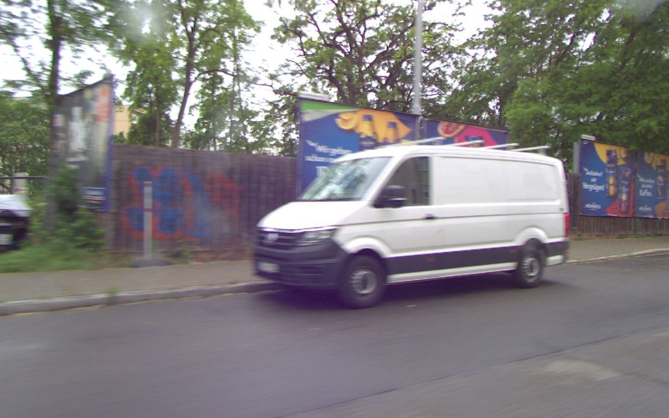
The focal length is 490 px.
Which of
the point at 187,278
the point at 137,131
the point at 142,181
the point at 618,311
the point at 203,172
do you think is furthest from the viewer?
the point at 137,131

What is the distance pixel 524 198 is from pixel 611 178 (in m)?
12.9

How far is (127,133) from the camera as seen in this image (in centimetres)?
3014

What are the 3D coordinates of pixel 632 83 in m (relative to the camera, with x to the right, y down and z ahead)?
(11.06, -4.53, 19.32)

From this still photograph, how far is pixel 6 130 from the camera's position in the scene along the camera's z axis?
65011mm

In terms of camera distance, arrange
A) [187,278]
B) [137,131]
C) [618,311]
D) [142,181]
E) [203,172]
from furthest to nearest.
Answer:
[137,131]
[203,172]
[142,181]
[187,278]
[618,311]

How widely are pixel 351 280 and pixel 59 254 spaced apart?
19.3ft

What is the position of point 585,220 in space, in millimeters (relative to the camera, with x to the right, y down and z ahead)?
(9046, 390, 18746)

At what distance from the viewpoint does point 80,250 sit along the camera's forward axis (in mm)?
8978

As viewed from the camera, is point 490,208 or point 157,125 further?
point 157,125

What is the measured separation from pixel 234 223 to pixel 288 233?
428 cm

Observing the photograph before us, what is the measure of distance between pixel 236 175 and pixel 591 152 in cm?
1401

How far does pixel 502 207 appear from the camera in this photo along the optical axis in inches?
332

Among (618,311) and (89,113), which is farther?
(89,113)

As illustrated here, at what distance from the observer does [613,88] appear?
1969 centimetres

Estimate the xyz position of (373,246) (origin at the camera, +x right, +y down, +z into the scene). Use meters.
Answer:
(0.52, 0.50, 6.88)

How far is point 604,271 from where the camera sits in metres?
10.6

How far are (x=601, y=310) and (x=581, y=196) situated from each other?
12.6 m

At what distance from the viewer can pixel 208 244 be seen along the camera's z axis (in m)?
10.3

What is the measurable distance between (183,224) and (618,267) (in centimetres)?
932

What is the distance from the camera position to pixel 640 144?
20495mm

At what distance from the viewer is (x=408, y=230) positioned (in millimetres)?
7263

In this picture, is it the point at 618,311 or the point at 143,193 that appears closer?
the point at 618,311
